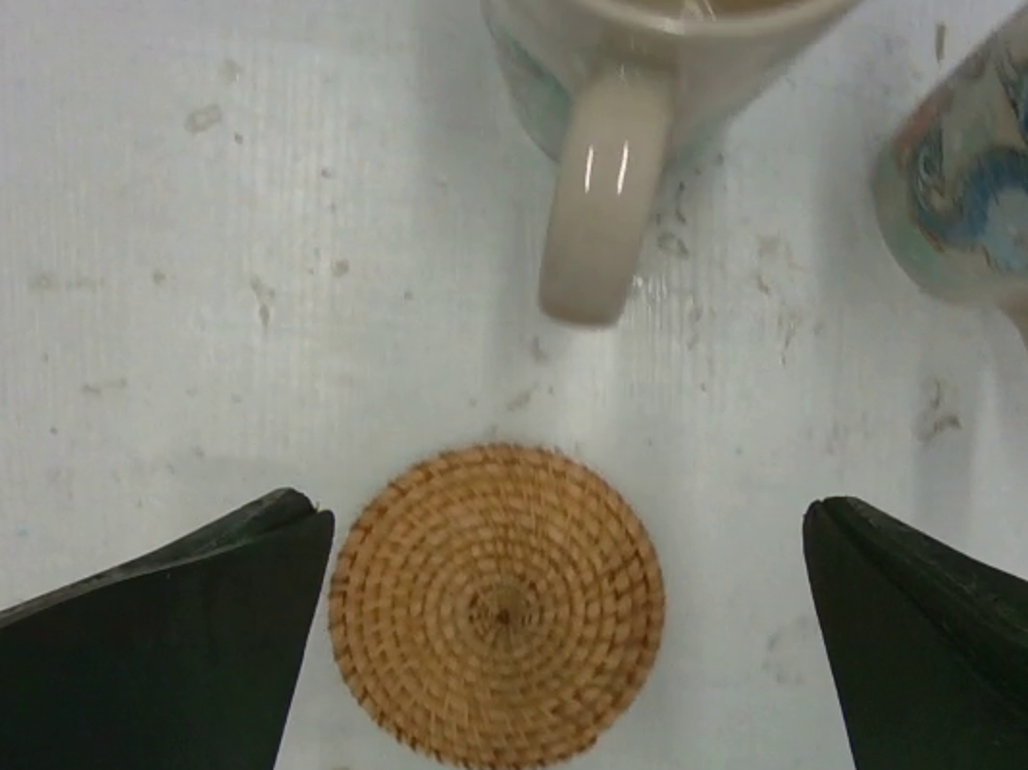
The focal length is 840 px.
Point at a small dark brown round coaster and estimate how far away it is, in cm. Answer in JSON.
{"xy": [497, 586], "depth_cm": 26.9}
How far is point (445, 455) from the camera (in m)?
0.27
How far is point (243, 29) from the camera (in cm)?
26.1
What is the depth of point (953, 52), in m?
0.27
